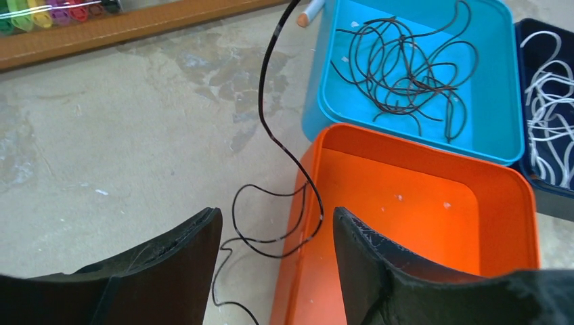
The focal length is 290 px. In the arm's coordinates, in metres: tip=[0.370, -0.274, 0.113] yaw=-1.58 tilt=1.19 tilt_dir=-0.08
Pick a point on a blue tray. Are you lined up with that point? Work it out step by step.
Blue tray: pixel (494, 101)
Where the gripper would land if lowered straight down: (260, 236)
Error right in the image ≈ 0.224 m
Error up in the image ≈ 0.131 m
Image right, in the arm's axes = (cos(yaw), sin(yaw)) = (cos(-1.58), sin(-1.58)) = (-0.009, -1.000)
Image up, in the arm's axes = (-sin(yaw), cos(yaw)) = (1.000, -0.009)
Move = error right × image right + error up × image up = 0.224 × (-0.009, -1.000) + 0.131 × (1.000, -0.009) = (0.129, -0.225) m
Target = tip + move = (0.370, -0.274) + (0.129, -0.225) = (0.499, -0.499) m
Length of the move = √(0.129² + (-0.225)²) = 0.259 m
Lined up (within 0.02 m)? 0.259 ≥ 0.02, so no
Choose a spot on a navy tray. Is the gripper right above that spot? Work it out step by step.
Navy tray: pixel (552, 204)
Where the gripper would land if lowered straight down: (260, 236)
Error right in the image ≈ 0.267 m
Error up in the image ≈ 0.031 m
Image right, in the arm's axes = (cos(yaw), sin(yaw)) = (cos(-1.58), sin(-1.58)) = (-0.009, -1.000)
Image up, in the arm's axes = (-sin(yaw), cos(yaw)) = (1.000, -0.009)
Move = error right × image right + error up × image up = 0.267 × (-0.009, -1.000) + 0.031 × (1.000, -0.009) = (0.029, -0.267) m
Target = tip + move = (0.370, -0.274) + (0.029, -0.267) = (0.399, -0.541) m
Length of the move = √(0.029² + (-0.267)²) = 0.269 m
Lined up (within 0.02 m)? 0.269 ≥ 0.02, so no
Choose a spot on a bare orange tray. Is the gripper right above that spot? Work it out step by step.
Bare orange tray: pixel (420, 204)
Where the gripper would land if lowered straight down: (260, 236)
Error right in the image ≈ 0.149 m
Error up in the image ≈ 0.032 m
Image right, in the arm's axes = (cos(yaw), sin(yaw)) = (cos(-1.58), sin(-1.58)) = (-0.009, -1.000)
Image up, in the arm's axes = (-sin(yaw), cos(yaw)) = (1.000, -0.009)
Move = error right × image right + error up × image up = 0.149 × (-0.009, -1.000) + 0.032 × (1.000, -0.009) = (0.031, -0.149) m
Target = tip + move = (0.370, -0.274) + (0.031, -0.149) = (0.401, -0.423) m
Length of the move = √(0.031² + (-0.149)²) = 0.152 m
Lined up (within 0.02 m)? 0.152 ≥ 0.02, so no
